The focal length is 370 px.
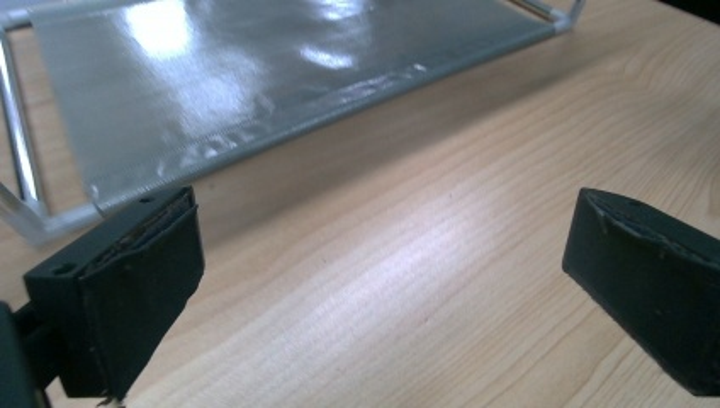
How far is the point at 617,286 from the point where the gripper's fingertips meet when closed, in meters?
0.058

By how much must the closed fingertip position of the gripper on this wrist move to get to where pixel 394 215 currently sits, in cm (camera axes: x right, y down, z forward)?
(1.1, 0.5, 11.2)

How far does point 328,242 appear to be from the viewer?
8.25 inches

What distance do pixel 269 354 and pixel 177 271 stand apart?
0.358ft

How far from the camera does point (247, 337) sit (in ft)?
0.576

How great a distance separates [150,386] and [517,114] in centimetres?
29.2

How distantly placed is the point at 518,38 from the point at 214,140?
299 millimetres

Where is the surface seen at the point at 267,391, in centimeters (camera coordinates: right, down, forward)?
(-4.1, 8.3, 16.2)

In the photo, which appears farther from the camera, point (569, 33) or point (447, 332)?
point (569, 33)

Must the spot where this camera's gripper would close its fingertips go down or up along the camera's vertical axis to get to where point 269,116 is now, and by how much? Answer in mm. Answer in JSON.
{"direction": "up", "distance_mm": 66}

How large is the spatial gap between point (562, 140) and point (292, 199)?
20.3 cm

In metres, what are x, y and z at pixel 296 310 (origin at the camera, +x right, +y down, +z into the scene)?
(-0.032, 0.053, 0.185)

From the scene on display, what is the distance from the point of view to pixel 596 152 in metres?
0.268

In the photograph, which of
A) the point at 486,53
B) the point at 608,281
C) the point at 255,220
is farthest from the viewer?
the point at 486,53

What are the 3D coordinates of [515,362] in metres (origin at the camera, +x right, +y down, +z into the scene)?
(0.074, 0.076, 0.176)

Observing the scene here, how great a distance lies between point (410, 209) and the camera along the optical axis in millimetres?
227

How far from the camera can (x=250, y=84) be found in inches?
11.44

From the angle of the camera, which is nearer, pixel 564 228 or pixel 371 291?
pixel 371 291

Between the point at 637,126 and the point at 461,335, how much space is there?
0.777 feet

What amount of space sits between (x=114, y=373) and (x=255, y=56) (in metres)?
0.299

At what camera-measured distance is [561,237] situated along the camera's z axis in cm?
22.1

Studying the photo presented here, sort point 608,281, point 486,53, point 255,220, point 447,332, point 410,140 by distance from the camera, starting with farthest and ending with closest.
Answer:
point 486,53 → point 410,140 → point 255,220 → point 447,332 → point 608,281

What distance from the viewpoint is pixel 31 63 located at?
0.950ft

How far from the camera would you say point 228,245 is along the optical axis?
8.05 inches

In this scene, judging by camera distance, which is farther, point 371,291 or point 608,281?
point 371,291

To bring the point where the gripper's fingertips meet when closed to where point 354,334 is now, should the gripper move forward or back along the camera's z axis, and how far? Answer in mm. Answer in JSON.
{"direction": "forward", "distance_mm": 68}

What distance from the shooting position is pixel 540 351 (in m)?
0.180
